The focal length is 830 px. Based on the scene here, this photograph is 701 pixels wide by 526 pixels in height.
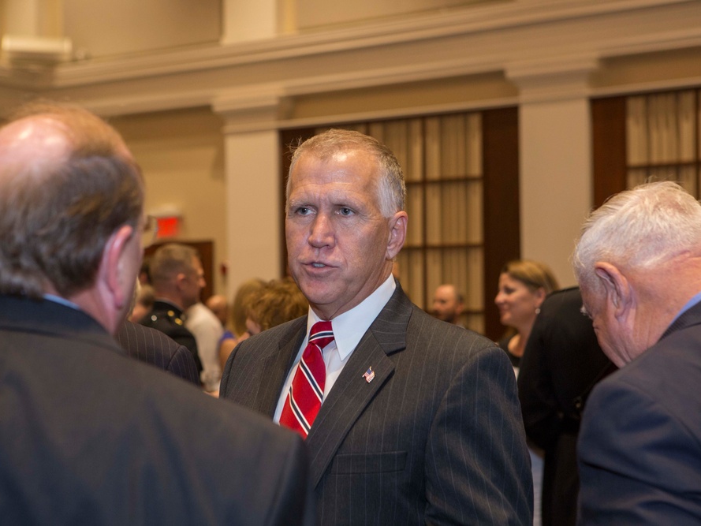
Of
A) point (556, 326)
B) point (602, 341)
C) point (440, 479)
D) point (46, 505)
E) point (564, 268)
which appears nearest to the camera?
point (46, 505)

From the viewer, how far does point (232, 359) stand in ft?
8.00

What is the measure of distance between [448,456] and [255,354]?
0.76 metres

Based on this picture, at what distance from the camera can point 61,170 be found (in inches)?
43.9

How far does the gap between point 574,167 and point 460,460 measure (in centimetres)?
676

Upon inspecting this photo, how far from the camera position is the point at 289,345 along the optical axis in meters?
2.30

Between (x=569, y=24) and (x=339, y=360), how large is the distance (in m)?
6.75

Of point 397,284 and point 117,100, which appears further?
point 117,100

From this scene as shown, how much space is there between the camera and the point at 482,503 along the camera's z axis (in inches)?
69.5

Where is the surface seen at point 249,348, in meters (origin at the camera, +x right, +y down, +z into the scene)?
(-0.29, 0.25, 2.41)

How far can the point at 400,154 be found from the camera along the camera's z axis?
361 inches

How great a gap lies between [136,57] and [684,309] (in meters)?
9.81

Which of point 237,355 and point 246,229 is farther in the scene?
point 246,229

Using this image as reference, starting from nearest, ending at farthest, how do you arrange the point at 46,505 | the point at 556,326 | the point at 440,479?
the point at 46,505 → the point at 440,479 → the point at 556,326

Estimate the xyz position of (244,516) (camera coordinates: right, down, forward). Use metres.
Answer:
(-0.13, 0.32, 1.05)

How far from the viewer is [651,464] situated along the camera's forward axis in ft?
5.04

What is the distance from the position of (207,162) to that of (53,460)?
952 centimetres

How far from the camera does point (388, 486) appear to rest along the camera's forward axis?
1.82 metres

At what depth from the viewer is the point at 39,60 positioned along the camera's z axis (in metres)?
10.8

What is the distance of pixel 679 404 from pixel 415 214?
767 cm

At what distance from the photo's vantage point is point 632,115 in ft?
26.6

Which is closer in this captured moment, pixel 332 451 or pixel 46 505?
pixel 46 505

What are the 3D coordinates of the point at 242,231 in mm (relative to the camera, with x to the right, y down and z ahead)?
(-1262, -369, 9700)
